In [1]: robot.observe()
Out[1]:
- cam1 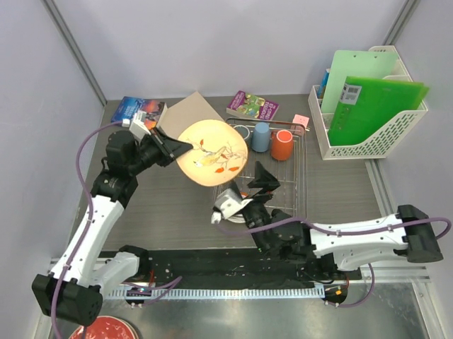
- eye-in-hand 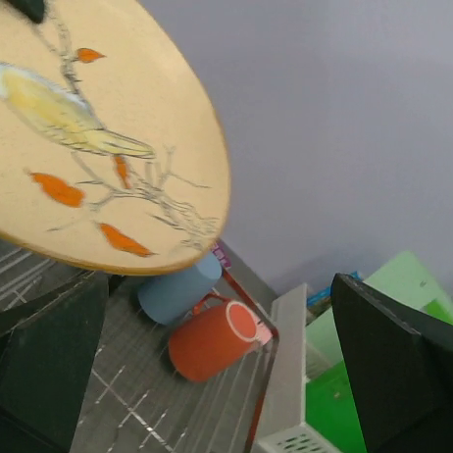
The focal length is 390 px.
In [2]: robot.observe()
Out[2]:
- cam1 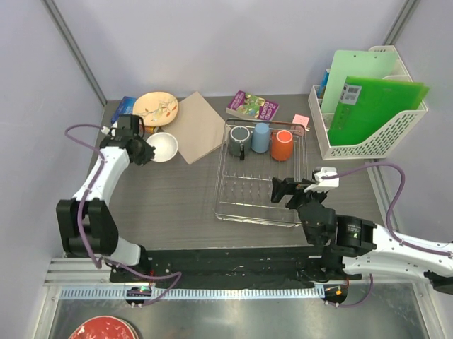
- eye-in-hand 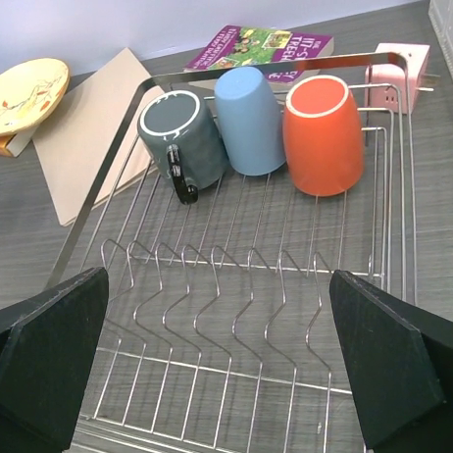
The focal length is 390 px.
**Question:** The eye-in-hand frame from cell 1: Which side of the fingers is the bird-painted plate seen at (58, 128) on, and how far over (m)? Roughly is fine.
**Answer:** About 0.09m left.

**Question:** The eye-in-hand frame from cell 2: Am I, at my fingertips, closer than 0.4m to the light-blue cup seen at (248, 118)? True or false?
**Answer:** true

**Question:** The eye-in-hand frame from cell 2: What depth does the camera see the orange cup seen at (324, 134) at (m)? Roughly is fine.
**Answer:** It's roughly 0.35m from the lens.

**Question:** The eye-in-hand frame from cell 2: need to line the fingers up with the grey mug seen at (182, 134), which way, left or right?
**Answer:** It's left for the grey mug seen at (182, 134).

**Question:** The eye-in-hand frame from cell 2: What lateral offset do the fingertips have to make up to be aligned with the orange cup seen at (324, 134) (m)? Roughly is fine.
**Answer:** Should be 0.09m right.

